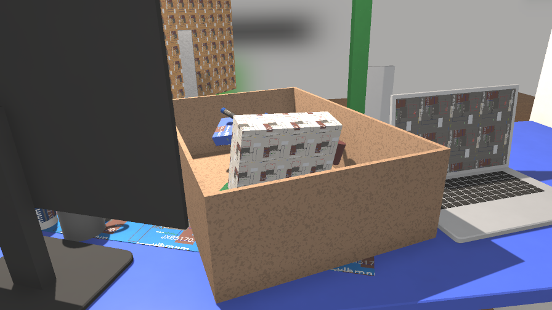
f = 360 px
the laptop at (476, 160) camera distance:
33.9 inches
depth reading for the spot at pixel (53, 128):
17.4 inches
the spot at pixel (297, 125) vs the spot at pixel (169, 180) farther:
the spot at pixel (297, 125)
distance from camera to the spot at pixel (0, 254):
24.5 inches
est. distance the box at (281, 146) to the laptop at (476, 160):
20.7 inches
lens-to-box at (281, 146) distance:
25.1 inches
